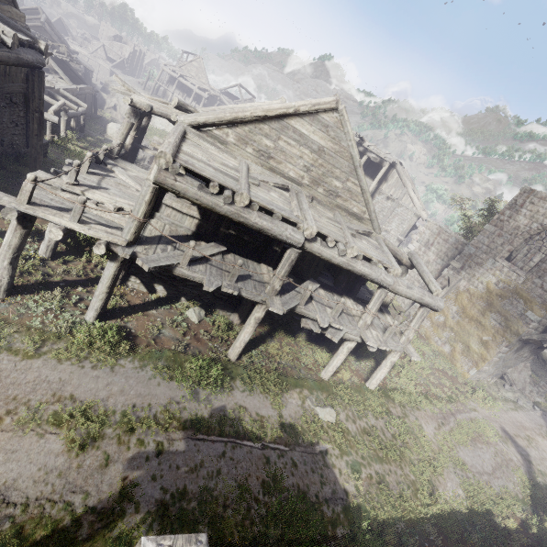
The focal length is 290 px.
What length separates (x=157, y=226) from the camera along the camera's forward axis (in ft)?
31.8

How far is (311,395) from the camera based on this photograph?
11.0 metres

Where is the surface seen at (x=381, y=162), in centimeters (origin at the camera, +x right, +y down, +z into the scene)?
(1055, -1083, 2864)

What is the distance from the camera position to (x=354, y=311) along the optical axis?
12278 mm

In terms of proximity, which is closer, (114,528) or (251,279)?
(114,528)

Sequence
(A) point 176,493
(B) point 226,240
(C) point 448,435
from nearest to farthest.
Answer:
(A) point 176,493, (B) point 226,240, (C) point 448,435

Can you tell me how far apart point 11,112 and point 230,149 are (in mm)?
12143

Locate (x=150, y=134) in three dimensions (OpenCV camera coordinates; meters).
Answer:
(-12.62, -14.36, 30.15)

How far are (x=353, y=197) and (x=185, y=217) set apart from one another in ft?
20.9

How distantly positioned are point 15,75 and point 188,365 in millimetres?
15586

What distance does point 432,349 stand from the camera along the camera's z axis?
20.3 meters

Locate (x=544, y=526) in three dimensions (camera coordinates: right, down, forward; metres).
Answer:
(10.53, 9.80, 11.50)

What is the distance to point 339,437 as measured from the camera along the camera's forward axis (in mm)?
9936

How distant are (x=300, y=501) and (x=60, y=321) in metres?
8.10

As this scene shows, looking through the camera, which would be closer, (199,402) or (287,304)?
(199,402)

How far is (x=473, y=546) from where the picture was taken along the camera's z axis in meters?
9.26

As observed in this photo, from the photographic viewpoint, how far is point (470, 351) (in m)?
18.8

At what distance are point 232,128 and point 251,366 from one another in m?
8.20

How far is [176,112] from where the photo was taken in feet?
41.7

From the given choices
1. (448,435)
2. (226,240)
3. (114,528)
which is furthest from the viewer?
(448,435)

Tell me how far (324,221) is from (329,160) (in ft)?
7.57

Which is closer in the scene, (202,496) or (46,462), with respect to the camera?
(46,462)

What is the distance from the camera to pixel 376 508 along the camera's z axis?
847 cm
